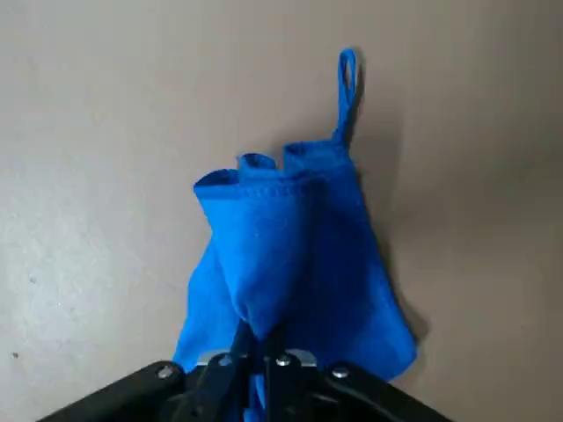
Prompt: What's the range from the camera to point <384, 224> (centimetres)? Number only.
Response: 20

Prompt: So how far away from us is point <472, 98> in this picture (centimetres)? Number only.
Response: 18

Prompt: Is the camera more than 32 centimetres away from the blue dishcloth seen at <264, 255>? Write 1 for yes and 0 for no.
Response: 0

Prompt: Report the point-to-point distance between the blue dishcloth seen at <264, 255> and point <87, 83>. Use centimetres. Number only.
Response: 14

Prompt: Find the depth of point <117, 290>. Use centimetres. Number only.
Response: 21

Prompt: Figure out whether point <244, 201> or point <87, 83> is nearer the camera.
Response: point <244, 201>

Prompt: Which is closer to the camera if you compare point <147, 106> and point <289, 215>?
Response: point <289, 215>

